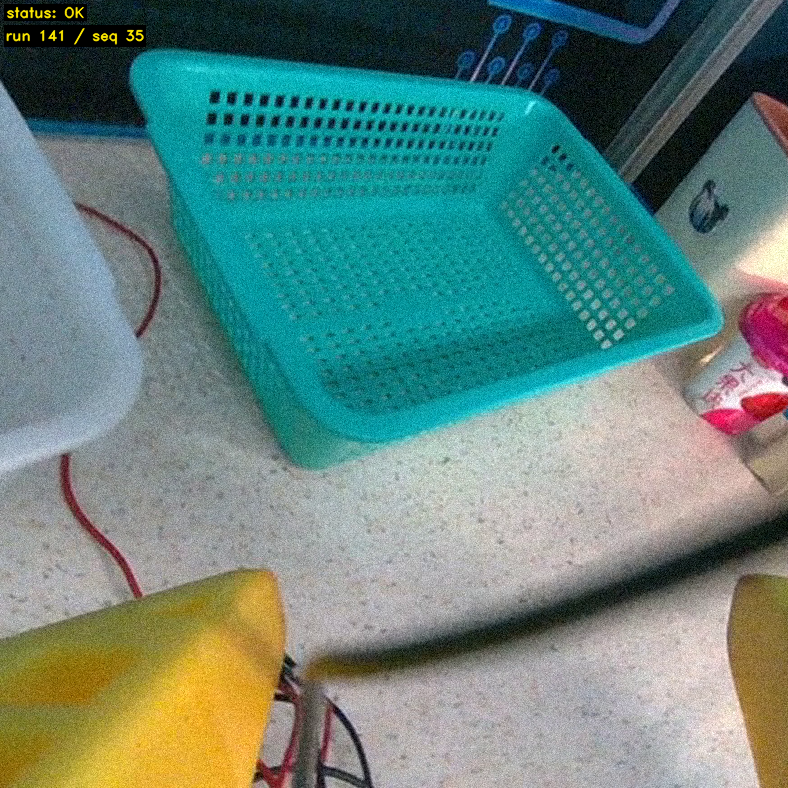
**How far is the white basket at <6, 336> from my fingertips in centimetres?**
30.2

